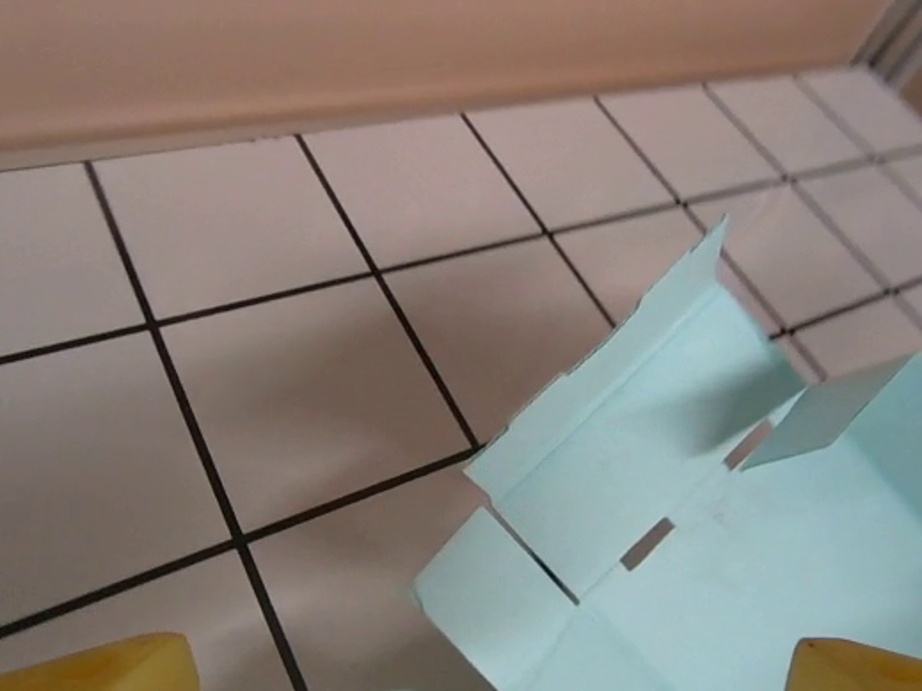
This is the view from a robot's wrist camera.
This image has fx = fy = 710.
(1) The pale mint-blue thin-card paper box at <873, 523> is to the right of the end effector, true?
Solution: Yes.
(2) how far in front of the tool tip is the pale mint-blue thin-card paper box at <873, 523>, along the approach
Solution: Approximately 12.2 cm.
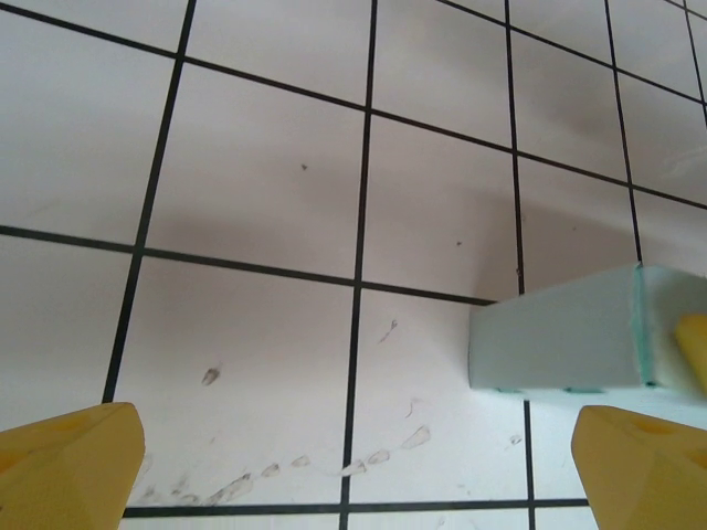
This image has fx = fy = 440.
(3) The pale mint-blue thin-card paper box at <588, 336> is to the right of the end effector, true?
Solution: Yes.
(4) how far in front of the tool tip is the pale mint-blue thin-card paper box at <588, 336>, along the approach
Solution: Approximately 6.0 cm.
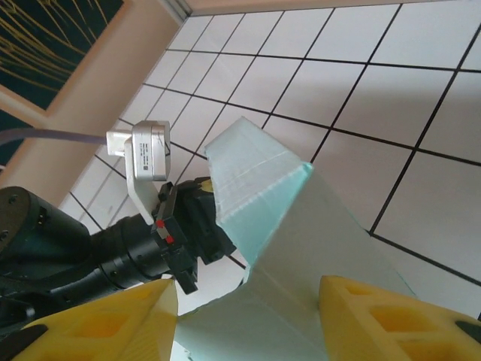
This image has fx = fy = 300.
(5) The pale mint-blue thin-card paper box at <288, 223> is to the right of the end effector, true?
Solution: Yes.
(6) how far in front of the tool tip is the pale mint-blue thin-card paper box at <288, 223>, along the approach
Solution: Approximately 1.7 cm.
